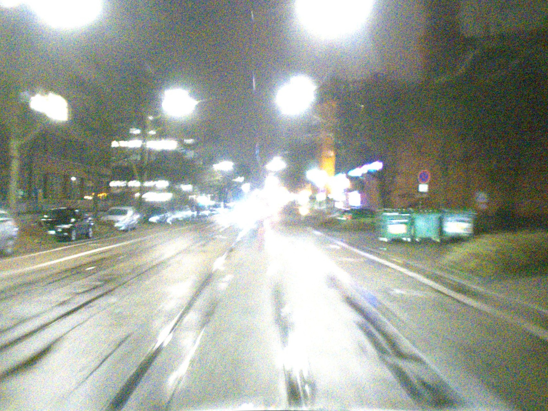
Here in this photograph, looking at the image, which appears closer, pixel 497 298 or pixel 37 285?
pixel 497 298

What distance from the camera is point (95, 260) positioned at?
53.7 ft

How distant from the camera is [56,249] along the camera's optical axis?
21870 mm

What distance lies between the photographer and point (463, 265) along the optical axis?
12.6 metres

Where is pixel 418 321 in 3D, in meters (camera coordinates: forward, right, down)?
(7.81, 2.04, 1.56)

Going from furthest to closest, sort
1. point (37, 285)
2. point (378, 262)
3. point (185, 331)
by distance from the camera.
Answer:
1. point (378, 262)
2. point (37, 285)
3. point (185, 331)

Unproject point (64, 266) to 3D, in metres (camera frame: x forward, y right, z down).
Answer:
(14.91, -5.62, 1.55)

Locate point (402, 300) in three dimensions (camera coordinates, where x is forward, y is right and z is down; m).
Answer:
(9.73, 2.27, 1.59)

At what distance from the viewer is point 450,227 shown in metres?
23.1

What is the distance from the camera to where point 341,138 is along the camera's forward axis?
37.4 metres

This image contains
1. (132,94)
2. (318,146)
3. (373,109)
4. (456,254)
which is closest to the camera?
(456,254)

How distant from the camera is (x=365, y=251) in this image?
21.5 metres

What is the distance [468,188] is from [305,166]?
25.2 metres

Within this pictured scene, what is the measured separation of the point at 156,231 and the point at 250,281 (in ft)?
118

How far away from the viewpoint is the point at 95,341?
6602mm

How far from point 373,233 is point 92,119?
18.6 m

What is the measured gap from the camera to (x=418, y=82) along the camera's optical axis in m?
24.9

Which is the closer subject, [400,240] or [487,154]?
[400,240]

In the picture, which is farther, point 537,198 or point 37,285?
point 537,198

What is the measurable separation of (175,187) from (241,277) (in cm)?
4414

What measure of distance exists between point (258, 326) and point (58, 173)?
57965 millimetres

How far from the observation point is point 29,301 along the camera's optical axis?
9326 millimetres

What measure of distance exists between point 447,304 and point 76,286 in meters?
7.07
